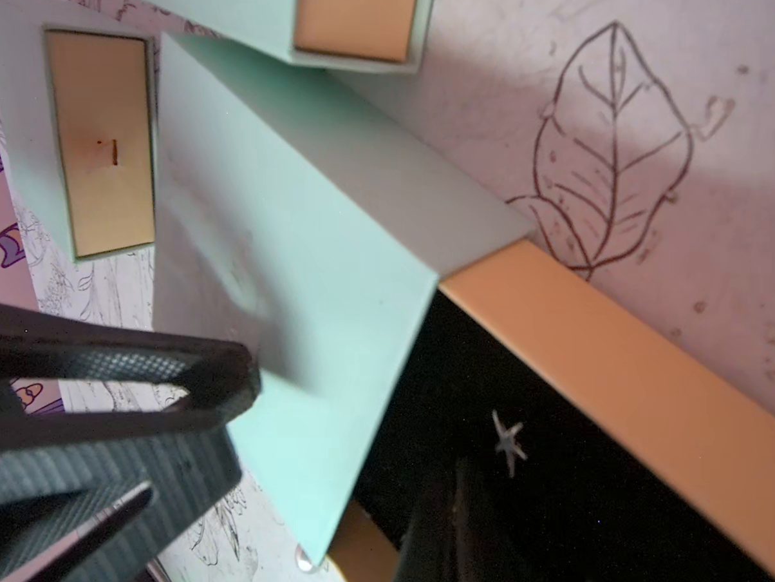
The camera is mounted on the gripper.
Question: The tan drawer at [680, 394] would linger in the frame longest under a pan in which direction, right or left?
Answer: right

Question: Which way must the camera pan, left or right, for the tan drawer at [680, 394] to leave the frame without ever passing the middle?
Answer: left

